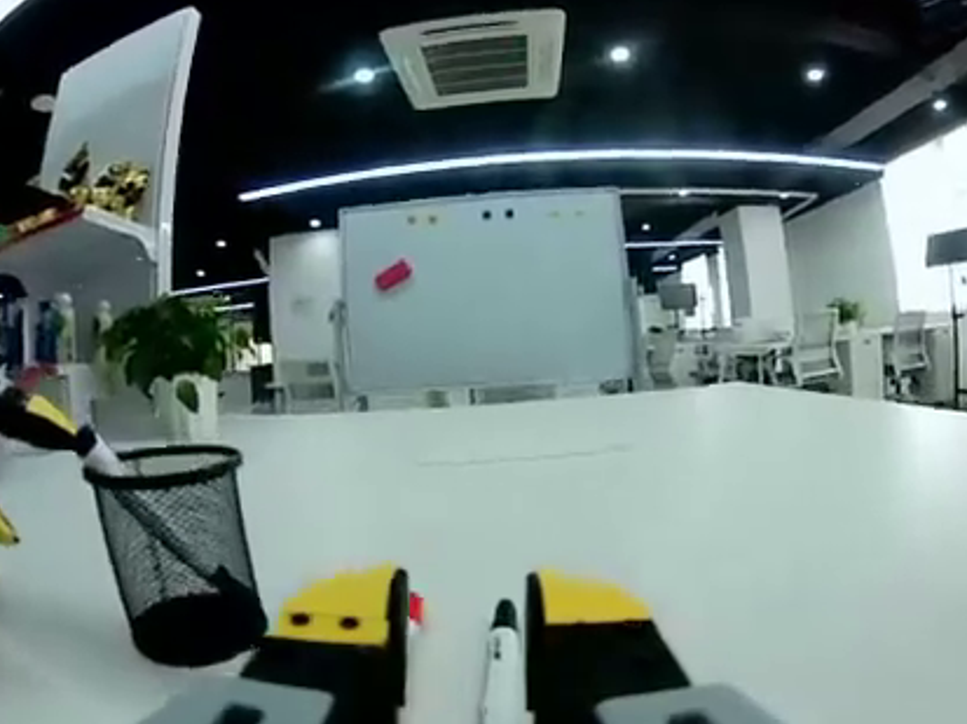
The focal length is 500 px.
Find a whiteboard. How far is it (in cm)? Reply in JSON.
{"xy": [483, 296], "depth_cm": 148.0}
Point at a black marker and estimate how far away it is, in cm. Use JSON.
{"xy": [497, 699], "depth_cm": 14.5}
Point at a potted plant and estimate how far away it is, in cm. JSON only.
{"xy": [181, 347], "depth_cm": 87.7}
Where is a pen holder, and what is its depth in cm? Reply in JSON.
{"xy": [181, 547], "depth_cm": 17.7}
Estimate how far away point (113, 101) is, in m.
1.185
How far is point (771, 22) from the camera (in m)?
2.477
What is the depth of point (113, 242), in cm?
104.6
